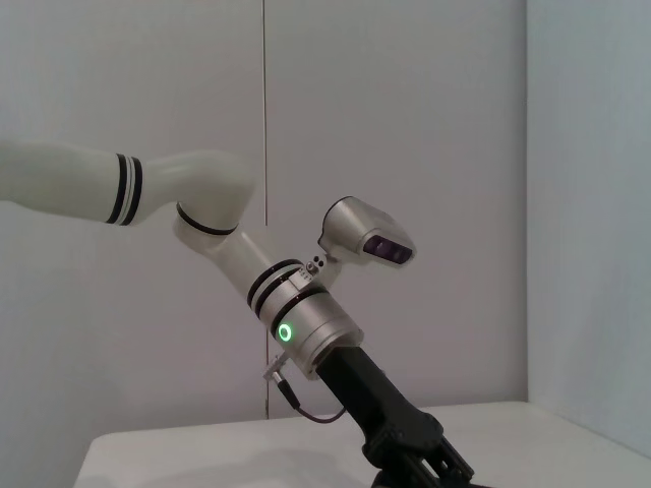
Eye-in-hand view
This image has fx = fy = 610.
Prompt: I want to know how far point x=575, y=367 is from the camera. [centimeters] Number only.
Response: 76.6

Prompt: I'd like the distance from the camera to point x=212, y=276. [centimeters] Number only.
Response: 76.7

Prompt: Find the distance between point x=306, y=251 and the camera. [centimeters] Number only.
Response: 79.4

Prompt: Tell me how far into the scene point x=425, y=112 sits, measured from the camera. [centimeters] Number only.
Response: 82.1

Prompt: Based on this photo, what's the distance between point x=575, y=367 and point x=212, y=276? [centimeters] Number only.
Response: 46.3

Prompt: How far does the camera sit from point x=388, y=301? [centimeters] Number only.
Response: 82.2

